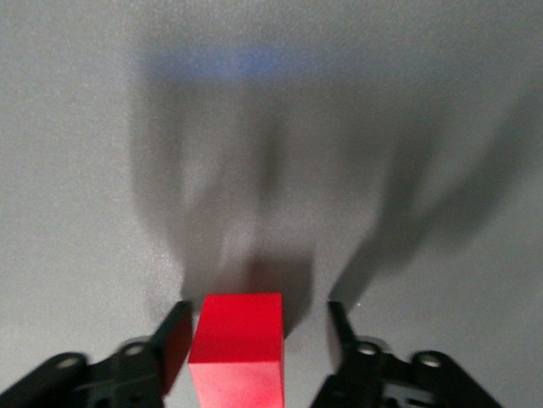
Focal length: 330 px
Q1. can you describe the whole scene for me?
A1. a red block sits between the two black fingers of a gripper, near the bottom of the view. the surface behind it is plain grey, with soft dark shadows stretching across it. there's also a faint blue streak of light toward the top.

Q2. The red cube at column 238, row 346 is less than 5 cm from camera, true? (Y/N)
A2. N

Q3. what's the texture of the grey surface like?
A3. fine and slightly grainy

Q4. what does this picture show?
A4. a close-up from a gripper's camera of a red block between two black fingers, over a grey surface with shadows on it.

